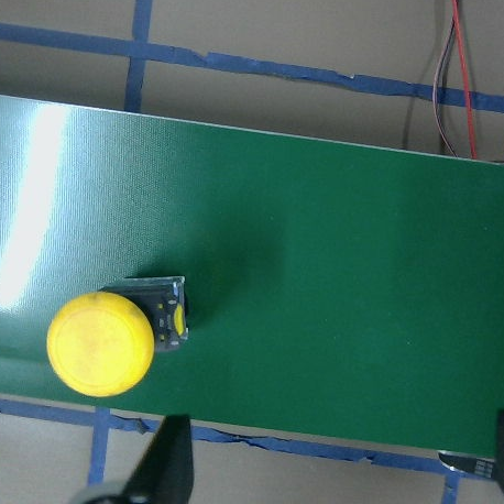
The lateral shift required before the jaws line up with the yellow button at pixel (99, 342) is 9 centimetres left.
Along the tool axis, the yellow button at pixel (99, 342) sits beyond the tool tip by 4 centimetres.
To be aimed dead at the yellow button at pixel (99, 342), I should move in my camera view up.
